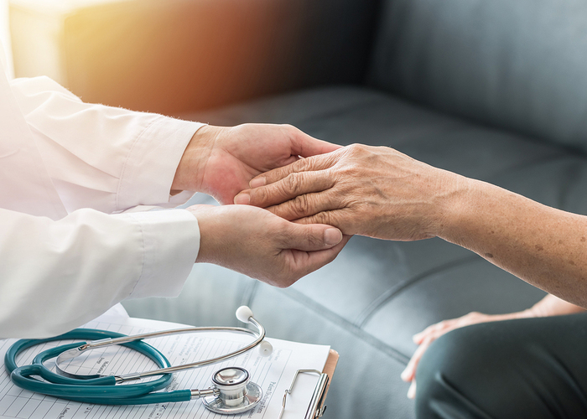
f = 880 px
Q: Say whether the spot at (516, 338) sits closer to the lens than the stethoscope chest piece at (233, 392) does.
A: nope
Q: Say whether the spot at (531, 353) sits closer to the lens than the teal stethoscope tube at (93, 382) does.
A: nope
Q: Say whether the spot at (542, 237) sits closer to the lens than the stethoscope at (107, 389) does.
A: nope
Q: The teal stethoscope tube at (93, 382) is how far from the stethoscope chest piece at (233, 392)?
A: 11.0 centimeters
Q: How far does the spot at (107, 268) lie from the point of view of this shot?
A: 69.9 centimeters
